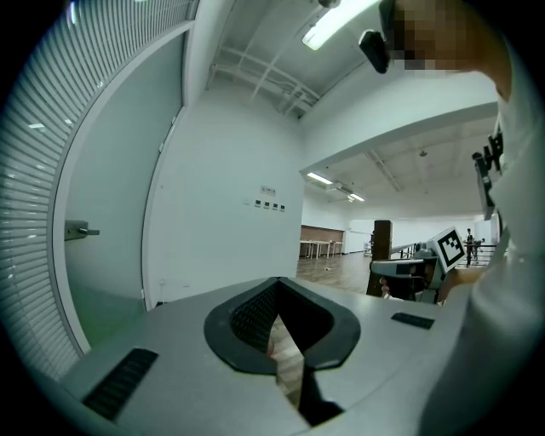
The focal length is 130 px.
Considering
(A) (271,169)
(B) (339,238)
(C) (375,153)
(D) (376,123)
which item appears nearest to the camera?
(D) (376,123)

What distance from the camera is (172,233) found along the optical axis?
1.168m

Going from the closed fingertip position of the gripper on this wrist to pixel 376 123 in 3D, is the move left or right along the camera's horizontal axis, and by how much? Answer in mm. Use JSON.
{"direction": "right", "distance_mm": 1155}

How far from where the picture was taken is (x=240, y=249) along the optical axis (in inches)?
60.06

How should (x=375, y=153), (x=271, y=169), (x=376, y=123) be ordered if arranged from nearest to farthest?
(x=376, y=123)
(x=271, y=169)
(x=375, y=153)

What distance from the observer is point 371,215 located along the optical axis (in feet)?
15.432

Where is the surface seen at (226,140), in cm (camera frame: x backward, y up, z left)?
(-148.6, 100.5, 62.5)

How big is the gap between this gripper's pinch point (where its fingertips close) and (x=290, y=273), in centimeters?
194.1

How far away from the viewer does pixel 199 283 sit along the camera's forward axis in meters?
1.268

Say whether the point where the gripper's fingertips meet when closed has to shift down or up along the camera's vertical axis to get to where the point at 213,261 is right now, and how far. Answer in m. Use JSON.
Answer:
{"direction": "down", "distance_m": 0.460}

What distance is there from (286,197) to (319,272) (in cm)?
239.6

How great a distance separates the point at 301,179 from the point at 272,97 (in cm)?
166.6

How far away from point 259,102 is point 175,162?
1660 millimetres

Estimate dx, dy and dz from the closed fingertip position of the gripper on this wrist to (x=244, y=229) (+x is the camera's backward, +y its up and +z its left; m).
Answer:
(-1.456, -0.106, 0.367)

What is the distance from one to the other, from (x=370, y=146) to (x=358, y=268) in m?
3.598

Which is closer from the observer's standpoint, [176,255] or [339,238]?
[176,255]

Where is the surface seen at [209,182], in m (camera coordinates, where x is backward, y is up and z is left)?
(-1.386, 0.397, 0.745)

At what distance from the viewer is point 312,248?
4.848m

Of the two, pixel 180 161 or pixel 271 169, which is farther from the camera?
pixel 271 169

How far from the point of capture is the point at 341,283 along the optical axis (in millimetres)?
2435

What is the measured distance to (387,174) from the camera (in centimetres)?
334.5

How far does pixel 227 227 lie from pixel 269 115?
6.279ft

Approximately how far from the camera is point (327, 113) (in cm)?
165.1

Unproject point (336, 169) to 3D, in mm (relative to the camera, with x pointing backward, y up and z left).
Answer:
(-3813, 1525, -2048)

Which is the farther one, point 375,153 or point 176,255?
point 375,153

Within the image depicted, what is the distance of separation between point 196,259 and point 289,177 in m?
1.673

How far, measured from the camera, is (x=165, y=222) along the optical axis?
3.728 feet
